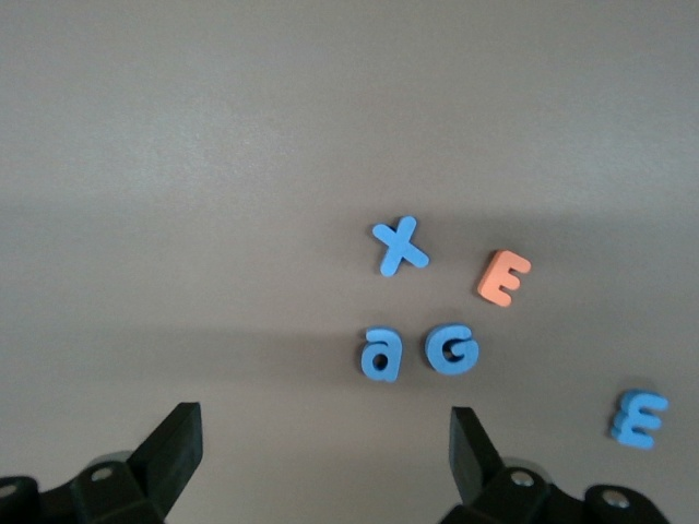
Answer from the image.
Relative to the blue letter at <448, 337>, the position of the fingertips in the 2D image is lower.
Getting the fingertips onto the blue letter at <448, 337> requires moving 6.9 centimeters to the right, 0.9 centimeters up and 10.0 centimeters forward.
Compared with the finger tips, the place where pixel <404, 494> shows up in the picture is lower.
